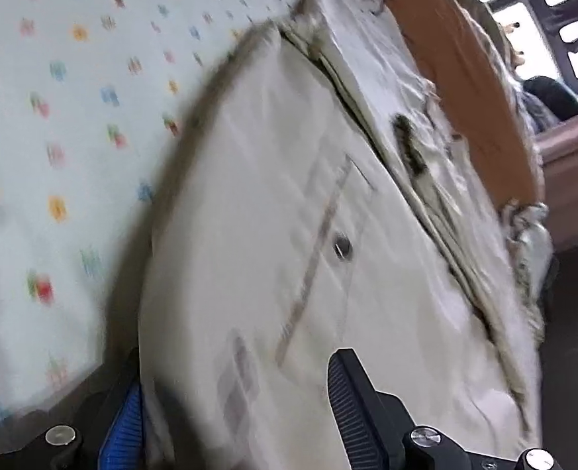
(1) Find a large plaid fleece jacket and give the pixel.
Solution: not in view
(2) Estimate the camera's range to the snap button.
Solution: about 22.0 cm
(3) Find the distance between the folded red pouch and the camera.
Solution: no folded red pouch in view
